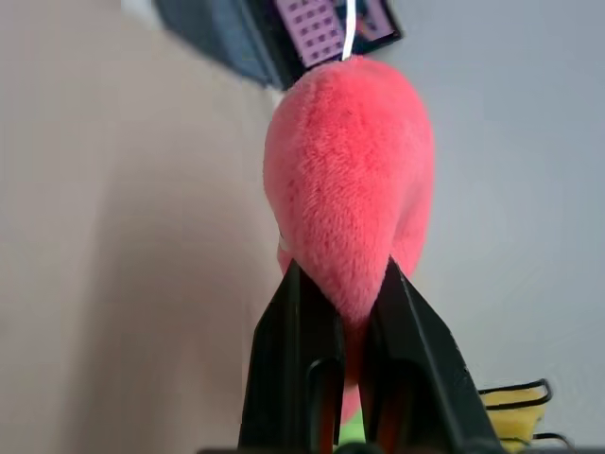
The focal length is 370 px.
What's the depth of the spot at (x=337, y=296) in this frame, in cm? 6
what depth is the spot at (x=368, y=383) at
Answer in cm. 7
Work out how far the pink toy seen at (x=350, y=189) is from the camera's viewpoint. Answer in cm. 6
Which is further into the scene, the spot at (x=354, y=21) or the spot at (x=351, y=96)? spot at (x=354, y=21)
